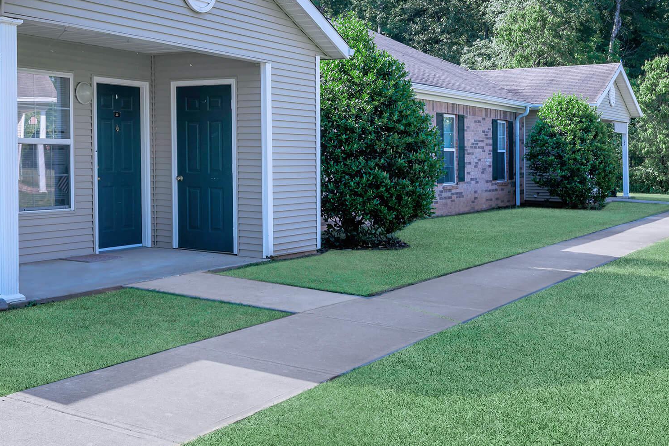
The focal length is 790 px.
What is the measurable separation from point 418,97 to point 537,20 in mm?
18680

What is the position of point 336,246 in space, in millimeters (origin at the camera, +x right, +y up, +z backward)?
(22, -350, -11799)

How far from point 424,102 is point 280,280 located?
8538mm

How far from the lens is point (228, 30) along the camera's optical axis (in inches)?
371

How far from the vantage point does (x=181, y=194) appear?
10921 mm

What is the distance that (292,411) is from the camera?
432 cm

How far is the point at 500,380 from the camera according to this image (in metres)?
4.94

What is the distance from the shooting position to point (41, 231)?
9375 millimetres

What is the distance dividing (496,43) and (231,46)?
27181 millimetres

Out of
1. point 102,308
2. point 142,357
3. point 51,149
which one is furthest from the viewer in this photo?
point 51,149

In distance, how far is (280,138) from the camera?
10570 millimetres

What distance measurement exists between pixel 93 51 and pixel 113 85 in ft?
1.88

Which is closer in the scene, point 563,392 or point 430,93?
point 563,392

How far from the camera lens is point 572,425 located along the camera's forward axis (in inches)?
164

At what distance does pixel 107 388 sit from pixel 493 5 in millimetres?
34711

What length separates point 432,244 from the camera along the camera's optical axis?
12.4 m

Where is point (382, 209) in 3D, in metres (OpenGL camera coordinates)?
(0.68, 0.19, -11.47)

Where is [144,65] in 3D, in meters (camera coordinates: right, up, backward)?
(-2.63, 2.18, -10.76)

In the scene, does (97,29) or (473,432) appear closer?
(473,432)

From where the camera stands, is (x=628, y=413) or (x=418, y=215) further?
(x=418, y=215)

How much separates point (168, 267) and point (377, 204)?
3.50 meters

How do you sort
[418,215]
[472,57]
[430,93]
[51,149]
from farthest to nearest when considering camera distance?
[472,57] > [430,93] > [418,215] > [51,149]

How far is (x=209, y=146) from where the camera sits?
1068 cm
